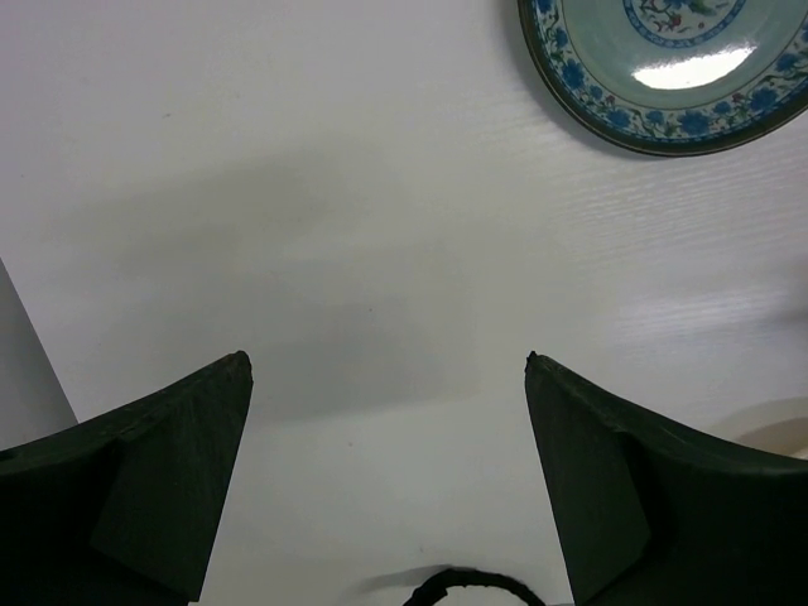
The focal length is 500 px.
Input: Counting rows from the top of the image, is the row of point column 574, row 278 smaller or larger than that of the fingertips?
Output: Smaller
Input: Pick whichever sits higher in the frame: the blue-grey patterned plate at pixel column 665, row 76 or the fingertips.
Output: The blue-grey patterned plate at pixel column 665, row 76
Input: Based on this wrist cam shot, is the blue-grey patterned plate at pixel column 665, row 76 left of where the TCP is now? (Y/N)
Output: N
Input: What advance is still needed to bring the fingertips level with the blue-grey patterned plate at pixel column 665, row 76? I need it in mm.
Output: Approximately 138 mm
